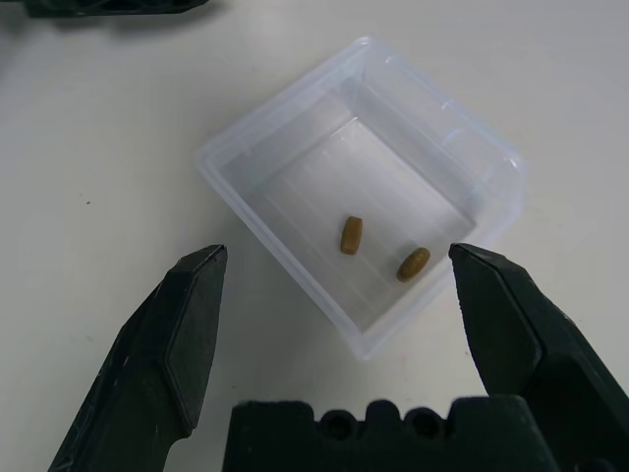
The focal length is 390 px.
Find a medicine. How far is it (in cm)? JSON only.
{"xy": [416, 261], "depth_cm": 18.1}
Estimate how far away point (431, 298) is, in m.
0.180
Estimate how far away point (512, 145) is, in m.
0.211
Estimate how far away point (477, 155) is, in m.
0.204
